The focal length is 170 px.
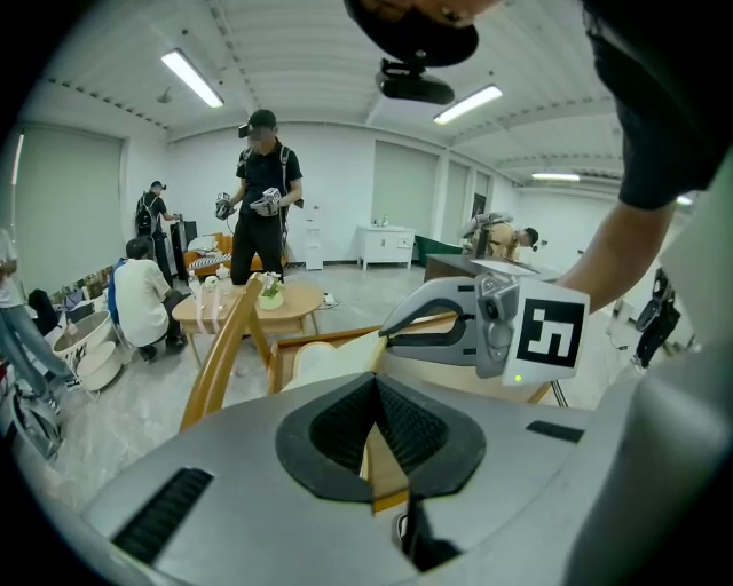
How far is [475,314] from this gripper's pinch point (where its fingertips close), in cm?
10.6

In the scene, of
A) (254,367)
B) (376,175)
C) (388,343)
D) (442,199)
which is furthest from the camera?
(442,199)

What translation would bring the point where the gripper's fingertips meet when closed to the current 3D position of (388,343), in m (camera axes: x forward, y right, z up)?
(0.075, 0.010, -0.005)

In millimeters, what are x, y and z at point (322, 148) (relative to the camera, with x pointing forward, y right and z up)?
(2458, -871, 2486)

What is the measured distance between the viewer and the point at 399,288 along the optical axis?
8.024 ft

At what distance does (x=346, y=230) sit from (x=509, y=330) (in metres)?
3.323

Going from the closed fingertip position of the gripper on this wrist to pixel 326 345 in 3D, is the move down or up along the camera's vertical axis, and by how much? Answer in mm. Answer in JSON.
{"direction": "down", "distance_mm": 52}

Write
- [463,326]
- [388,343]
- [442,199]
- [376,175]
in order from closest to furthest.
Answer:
[463,326] < [388,343] < [376,175] < [442,199]

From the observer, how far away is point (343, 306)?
1876 millimetres

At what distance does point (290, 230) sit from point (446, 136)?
144.35 inches

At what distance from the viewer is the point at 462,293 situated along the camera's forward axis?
160 mm

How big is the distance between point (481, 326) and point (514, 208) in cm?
645.2

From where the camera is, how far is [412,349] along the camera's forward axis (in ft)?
0.572

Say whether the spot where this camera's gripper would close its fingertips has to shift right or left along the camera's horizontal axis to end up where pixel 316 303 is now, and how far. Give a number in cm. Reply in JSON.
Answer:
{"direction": "left", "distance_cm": 32.4}

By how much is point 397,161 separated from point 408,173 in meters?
0.319

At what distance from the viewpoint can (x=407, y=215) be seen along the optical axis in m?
3.517

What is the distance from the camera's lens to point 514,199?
4.057 m

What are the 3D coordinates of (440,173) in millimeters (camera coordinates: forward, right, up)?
(3264, 1497, 2597)

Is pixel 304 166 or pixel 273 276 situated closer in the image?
pixel 273 276

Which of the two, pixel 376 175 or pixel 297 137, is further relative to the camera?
pixel 376 175

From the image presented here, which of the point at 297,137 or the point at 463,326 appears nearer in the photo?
the point at 463,326

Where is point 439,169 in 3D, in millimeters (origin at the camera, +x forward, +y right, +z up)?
(3258, 1479, 2686)

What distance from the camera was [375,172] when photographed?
2.957 m

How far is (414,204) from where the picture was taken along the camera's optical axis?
346.2 centimetres

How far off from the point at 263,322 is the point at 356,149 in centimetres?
330.0

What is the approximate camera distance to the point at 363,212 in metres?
3.136

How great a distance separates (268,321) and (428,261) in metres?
0.888
